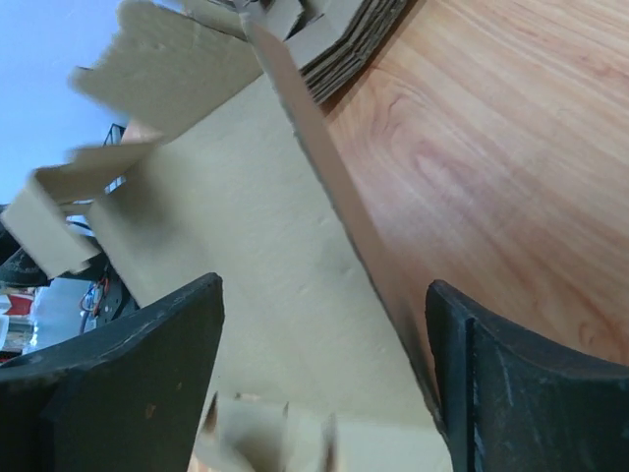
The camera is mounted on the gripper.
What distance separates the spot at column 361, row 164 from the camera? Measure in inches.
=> That's 10.8 inches.
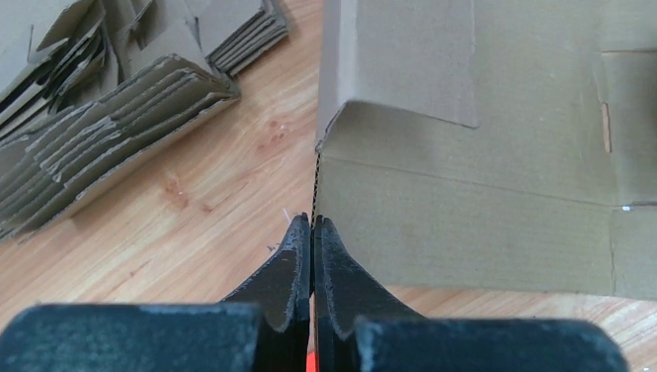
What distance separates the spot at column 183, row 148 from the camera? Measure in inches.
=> That's 12.8 inches.
